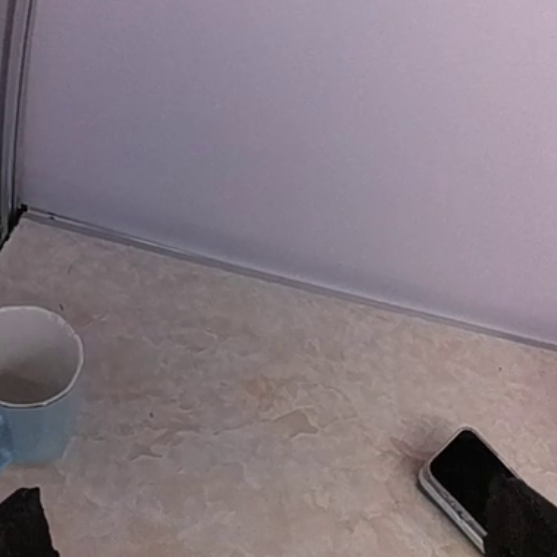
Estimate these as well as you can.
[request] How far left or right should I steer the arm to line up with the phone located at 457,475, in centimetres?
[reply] Taken left-right from the claw, the phone located at 457,475 is located 18.0 centimetres right.
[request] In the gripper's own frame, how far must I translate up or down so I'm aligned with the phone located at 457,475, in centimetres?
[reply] The up/down move of the end effector in its own frame that lines it up with the phone located at 457,475 is 27.6 centimetres down.
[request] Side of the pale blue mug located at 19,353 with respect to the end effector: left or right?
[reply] Measured against the claw, the pale blue mug located at 19,353 lies left.
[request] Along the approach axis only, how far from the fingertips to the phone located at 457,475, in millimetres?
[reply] The forward offset of the phone located at 457,475 from the gripper's fingertips along the approach axis is 234 millimetres.
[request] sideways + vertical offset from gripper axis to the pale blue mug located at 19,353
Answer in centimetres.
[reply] The in-plane displacement from the gripper axis to the pale blue mug located at 19,353 amounts to 17.7 centimetres left and 12.6 centimetres down.
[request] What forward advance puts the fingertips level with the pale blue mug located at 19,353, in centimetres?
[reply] The forward distance from the fingertips along the gripper's axis to the pale blue mug located at 19,353 is 22.3 centimetres.
